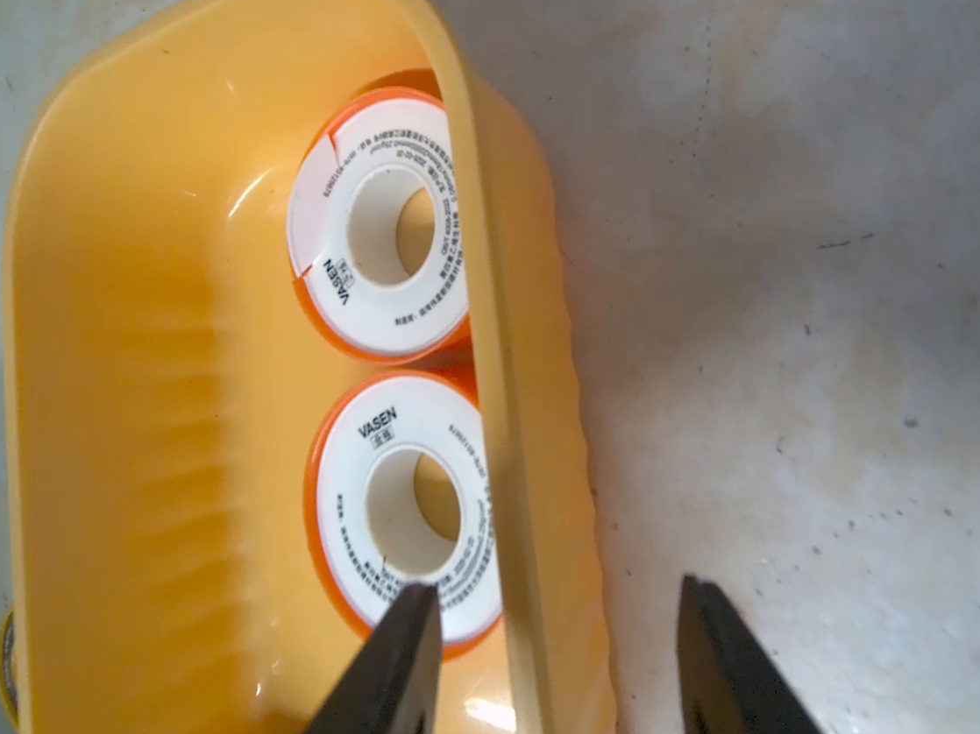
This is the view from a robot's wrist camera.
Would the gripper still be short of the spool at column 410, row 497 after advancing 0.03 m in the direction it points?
yep
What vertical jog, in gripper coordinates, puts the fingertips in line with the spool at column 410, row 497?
It's 0.043 m down in the gripper's frame.
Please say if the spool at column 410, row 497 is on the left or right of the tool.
I'm going with left.
